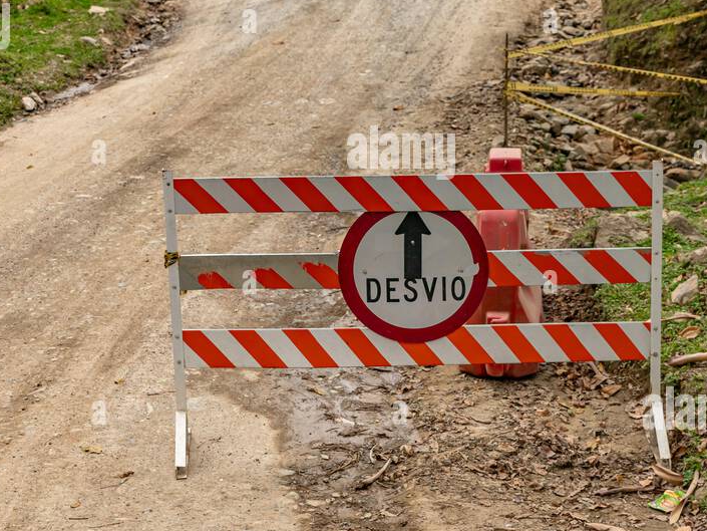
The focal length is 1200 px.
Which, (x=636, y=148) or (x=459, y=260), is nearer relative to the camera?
(x=459, y=260)

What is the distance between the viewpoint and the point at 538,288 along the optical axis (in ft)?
23.3

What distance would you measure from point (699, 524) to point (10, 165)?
7.90 metres

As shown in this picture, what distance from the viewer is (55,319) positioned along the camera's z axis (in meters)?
8.18

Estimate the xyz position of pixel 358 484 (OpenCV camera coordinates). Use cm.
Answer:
(3, 110, 613)

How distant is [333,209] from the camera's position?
599cm

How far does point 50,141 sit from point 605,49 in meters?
6.34

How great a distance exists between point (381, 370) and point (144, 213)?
136 inches

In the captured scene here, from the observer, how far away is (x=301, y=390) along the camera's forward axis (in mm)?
7139

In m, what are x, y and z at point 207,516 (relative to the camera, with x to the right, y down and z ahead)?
(-0.70, 1.19, 5.82)

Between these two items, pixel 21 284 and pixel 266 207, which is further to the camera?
pixel 21 284

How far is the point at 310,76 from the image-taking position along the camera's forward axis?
13667 mm

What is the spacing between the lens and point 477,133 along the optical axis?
11.7m

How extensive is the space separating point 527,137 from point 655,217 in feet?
18.0

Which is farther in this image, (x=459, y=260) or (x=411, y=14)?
(x=411, y=14)

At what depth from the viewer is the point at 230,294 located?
8.46 meters

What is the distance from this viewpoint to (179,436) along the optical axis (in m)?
6.32

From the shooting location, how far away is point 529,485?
604 cm

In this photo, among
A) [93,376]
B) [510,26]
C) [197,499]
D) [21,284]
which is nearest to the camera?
[197,499]

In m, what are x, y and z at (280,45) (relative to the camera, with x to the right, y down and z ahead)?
(-0.91, -2.74, 14.87)

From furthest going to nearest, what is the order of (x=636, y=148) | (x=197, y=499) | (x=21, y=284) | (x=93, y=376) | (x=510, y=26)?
(x=510, y=26) > (x=636, y=148) > (x=21, y=284) > (x=93, y=376) > (x=197, y=499)

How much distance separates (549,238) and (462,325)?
330 centimetres

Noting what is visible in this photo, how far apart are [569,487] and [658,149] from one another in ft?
15.7
